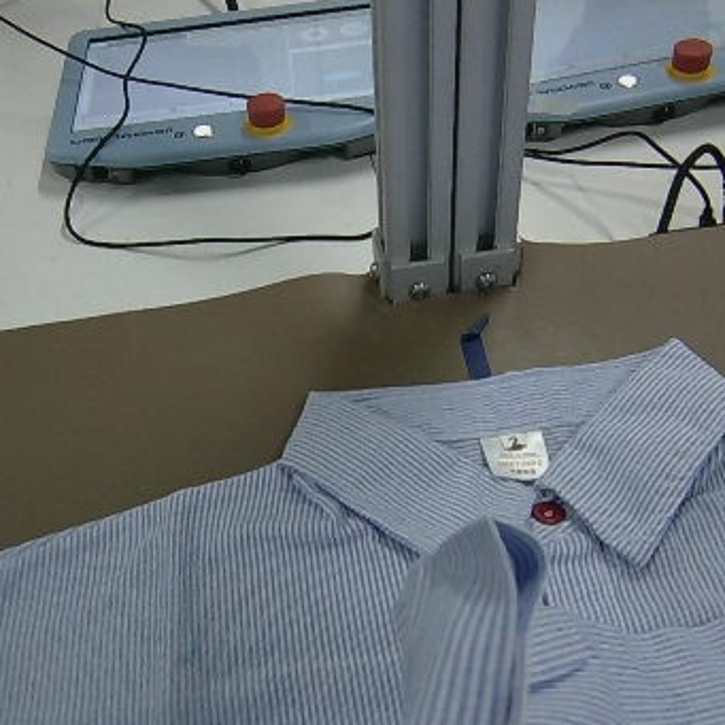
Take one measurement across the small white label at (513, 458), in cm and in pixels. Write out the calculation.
Actual span: about 2.5 cm
Opposite edges: (487, 461), (546, 455)
Apparent span = sqrt((546 - 487)^2 + (461 - 455)^2) = 59 px
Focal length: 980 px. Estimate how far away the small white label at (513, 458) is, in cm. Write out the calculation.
Depth = focal length * actual span / apparent span = 980 * 2.5 / 59 = 41.5 cm
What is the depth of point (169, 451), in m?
0.42
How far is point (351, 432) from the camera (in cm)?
41.7
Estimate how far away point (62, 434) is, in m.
0.44
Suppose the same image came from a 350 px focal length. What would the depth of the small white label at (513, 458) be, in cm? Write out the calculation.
Depth = focal length * actual span / apparent span = 350 * 2.5 / 59 = 14.8 cm
